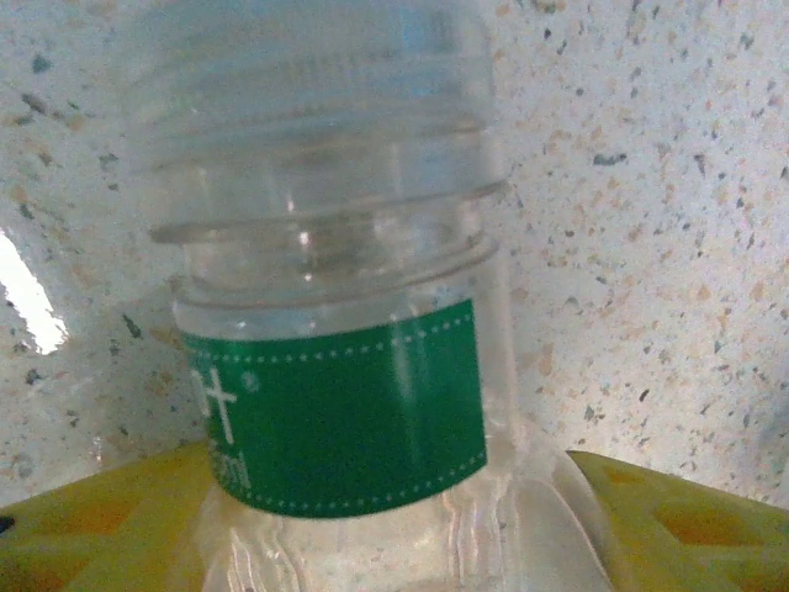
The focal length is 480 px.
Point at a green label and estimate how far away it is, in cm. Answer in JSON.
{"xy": [358, 422], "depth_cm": 5.7}
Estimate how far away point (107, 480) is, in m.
0.07
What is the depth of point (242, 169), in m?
0.07
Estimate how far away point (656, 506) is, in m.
0.07
